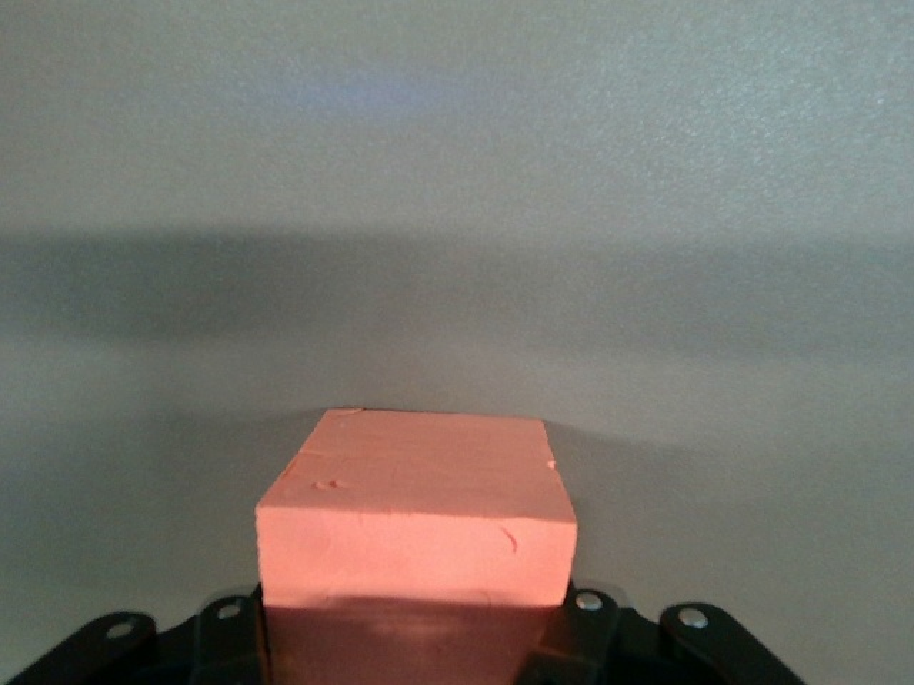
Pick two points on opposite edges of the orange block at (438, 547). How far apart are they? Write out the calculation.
Physical span ~ 6.2 cm
Edges: (258, 546), (573, 548)
Apparent span = sqrt((573 - 258)**2 + (548 - 546)**2) = 315 px
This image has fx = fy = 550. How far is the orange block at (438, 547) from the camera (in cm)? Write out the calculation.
Distance = focal length * physical span / apparent span = 550 * 6.2 / 315 = 10.8 cm
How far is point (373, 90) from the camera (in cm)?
13.8
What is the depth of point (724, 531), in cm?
16.6
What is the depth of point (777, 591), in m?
0.171
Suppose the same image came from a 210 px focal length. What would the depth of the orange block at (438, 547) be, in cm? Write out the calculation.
Distance = focal length * physical span / apparent span = 210 * 6.2 / 315 = 4.1 cm
